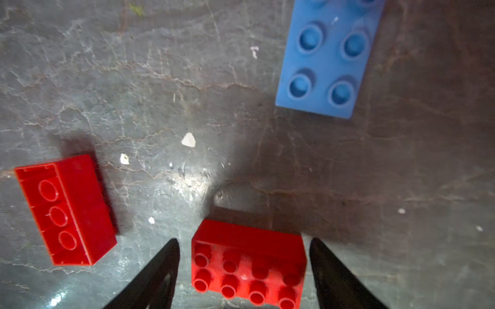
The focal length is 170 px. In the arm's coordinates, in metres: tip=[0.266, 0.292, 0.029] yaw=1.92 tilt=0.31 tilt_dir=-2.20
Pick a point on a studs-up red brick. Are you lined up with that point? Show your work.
Studs-up red brick: pixel (249, 264)
Spot straight below the gripper: (245, 250)
Error right in the picture: about 0.002 m
Error up in the picture: about -0.005 m
Picture right, in the arm's axes = (cos(yaw), sin(yaw)) = (cos(1.92), sin(1.92)) = (-0.342, 0.940)
Picture up, in the arm's axes = (-sin(yaw), cos(yaw)) = (-0.940, -0.342)
Move = error right * picture right + error up * picture up = 0.002 * (-0.342, 0.940) + (-0.005) * (-0.940, -0.342) = (0.004, 0.004) m
Goal = tip + move = (0.266, 0.292) + (0.004, 0.004) = (0.270, 0.296) m
Length of the move = sqrt(0.004^2 + 0.004^2) = 0.006 m
Lined up (within 0.02 m)? 0.006 < 0.02, so yes
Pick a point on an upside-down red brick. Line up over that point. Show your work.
Upside-down red brick: pixel (67, 211)
Spot straight below the gripper: (245, 250)
Error right in the picture: about -0.110 m
Error up in the picture: about 0.013 m
Picture right, in the arm's axes = (cos(yaw), sin(yaw)) = (cos(1.92), sin(1.92)) = (-0.342, 0.940)
Picture up, in the arm's axes = (-sin(yaw), cos(yaw)) = (-0.940, -0.342)
Move = error right * picture right + error up * picture up = -0.110 * (-0.342, 0.940) + 0.013 * (-0.940, -0.342) = (0.025, -0.108) m
Goal = tip + move = (0.266, 0.292) + (0.025, -0.108) = (0.291, 0.184) m
Length of the move = sqrt(0.025^2 + (-0.108)^2) = 0.111 m
Lined up already (within 0.02 m)? 0.111 >= 0.02, so no
